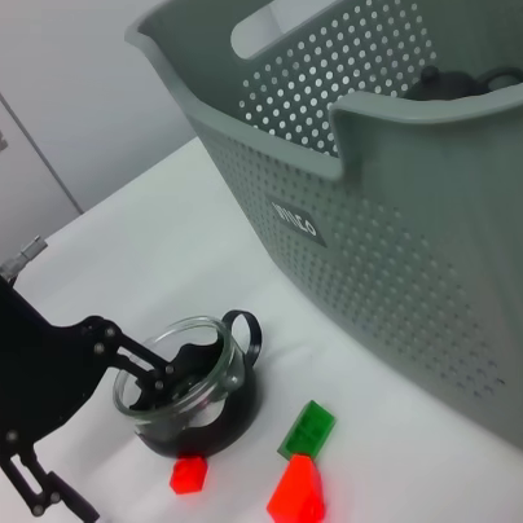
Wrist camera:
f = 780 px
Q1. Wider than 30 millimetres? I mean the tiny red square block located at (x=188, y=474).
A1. No

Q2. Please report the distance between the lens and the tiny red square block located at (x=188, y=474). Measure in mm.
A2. About 422 millimetres.

